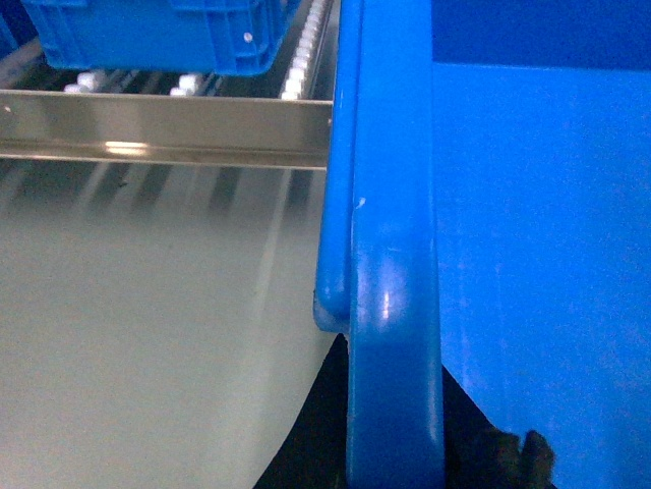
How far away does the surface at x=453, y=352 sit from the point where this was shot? 222 millimeters.
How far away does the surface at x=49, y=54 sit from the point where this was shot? 629 millimeters.
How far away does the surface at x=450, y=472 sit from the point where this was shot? 61 millimeters.
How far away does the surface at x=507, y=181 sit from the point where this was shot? 251 millimeters.
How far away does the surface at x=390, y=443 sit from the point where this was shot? 61 millimeters.
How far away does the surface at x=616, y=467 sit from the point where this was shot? 200 millimeters.
